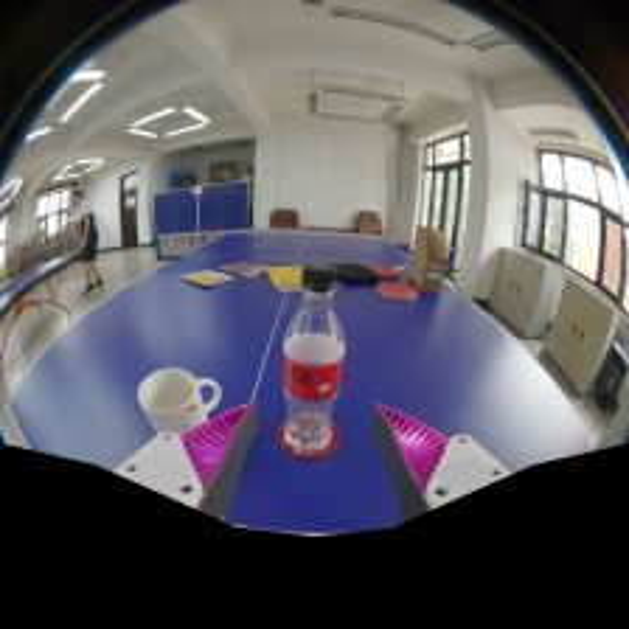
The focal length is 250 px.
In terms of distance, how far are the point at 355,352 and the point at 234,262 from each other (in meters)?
0.924

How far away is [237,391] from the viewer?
0.408 meters

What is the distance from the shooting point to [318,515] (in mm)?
214

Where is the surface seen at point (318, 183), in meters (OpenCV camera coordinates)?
(0.101, -3.390, 5.789)

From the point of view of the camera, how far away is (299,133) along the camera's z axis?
5123mm

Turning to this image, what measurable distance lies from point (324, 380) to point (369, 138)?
7015 mm

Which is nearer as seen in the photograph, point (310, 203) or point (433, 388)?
point (433, 388)

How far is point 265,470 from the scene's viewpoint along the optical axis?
0.272 m

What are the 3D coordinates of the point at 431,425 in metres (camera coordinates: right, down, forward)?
(0.193, 0.185, 0.344)

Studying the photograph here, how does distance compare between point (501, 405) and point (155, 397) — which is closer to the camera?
point (155, 397)

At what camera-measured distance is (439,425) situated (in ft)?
1.122

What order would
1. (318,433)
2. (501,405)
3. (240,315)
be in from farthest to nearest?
(240,315) → (501,405) → (318,433)

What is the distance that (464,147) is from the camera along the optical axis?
123.66 inches

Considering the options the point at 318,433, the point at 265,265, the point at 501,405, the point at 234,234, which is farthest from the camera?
the point at 234,234

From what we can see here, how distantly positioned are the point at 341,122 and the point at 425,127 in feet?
7.392

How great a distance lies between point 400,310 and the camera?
76.7cm

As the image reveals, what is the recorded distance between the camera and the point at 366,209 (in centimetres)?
610.6

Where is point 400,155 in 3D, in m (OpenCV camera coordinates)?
(2.338, -4.329, 5.403)

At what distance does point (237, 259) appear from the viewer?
1288mm

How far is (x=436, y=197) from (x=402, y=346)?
18.285 feet

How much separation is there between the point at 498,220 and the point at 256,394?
3.552m

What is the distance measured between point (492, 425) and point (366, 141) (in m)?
6.940
